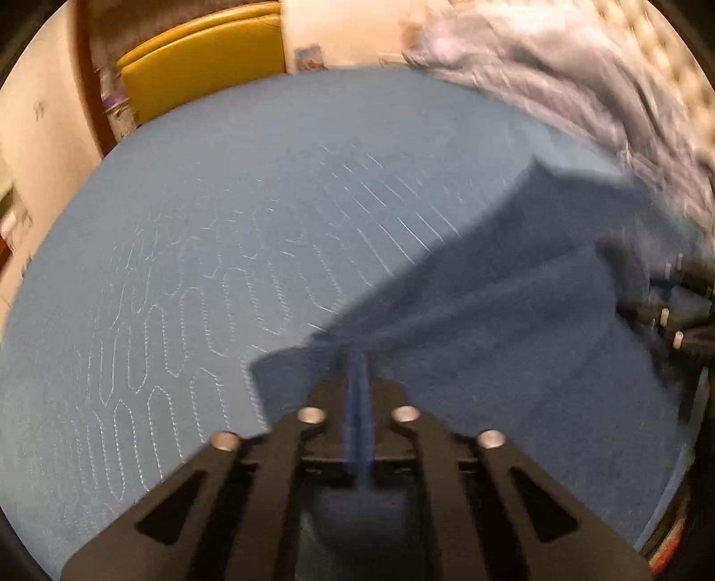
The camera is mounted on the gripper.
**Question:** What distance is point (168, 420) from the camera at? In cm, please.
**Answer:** 12.8 cm

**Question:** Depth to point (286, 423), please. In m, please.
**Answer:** 0.073 m

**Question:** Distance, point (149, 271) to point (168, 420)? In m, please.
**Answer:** 0.150 m

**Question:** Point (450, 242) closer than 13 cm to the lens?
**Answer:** Nope

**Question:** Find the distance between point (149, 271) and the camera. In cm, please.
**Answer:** 20.8 cm

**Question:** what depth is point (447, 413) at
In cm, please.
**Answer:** 12.2 cm

